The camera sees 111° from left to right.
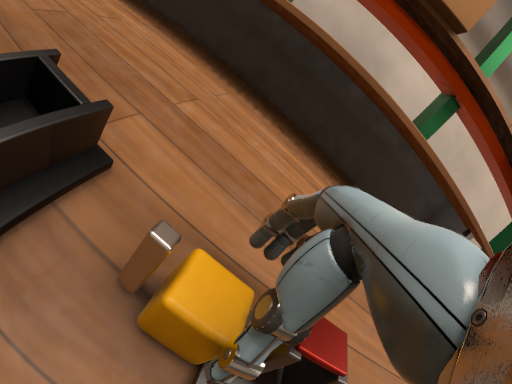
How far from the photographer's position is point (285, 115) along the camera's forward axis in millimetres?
1008

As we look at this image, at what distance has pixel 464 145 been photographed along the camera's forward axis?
6.993 feet

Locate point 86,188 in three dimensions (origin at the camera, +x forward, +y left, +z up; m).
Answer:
(0.204, 0.152, 0.003)

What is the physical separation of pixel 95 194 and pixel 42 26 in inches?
15.02

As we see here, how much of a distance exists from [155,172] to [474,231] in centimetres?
103.6

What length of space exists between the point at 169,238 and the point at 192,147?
249 millimetres

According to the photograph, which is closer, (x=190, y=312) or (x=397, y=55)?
(x=190, y=312)

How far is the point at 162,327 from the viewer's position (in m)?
0.15

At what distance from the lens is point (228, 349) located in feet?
0.39

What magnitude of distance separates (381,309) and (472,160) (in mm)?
3124

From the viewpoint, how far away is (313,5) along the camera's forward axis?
1.97 meters

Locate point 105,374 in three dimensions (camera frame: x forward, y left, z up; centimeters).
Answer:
(12.0, 9.5, -11.5)

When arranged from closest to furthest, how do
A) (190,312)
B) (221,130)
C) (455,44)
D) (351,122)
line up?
(190,312), (221,130), (351,122), (455,44)

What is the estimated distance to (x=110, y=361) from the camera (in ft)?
0.42

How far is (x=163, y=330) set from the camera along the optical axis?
0.15m

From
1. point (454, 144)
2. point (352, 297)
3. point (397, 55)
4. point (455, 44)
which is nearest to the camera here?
point (352, 297)

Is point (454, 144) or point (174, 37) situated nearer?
point (174, 37)

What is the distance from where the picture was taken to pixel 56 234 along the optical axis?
15.8 centimetres

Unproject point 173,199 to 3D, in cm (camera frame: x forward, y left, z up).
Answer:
(27.8, 8.9, -0.8)

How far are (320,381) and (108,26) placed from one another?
2.396 feet

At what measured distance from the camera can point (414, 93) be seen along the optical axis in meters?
2.09

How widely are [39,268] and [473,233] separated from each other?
1.22 meters

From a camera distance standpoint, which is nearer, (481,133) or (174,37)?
(174,37)
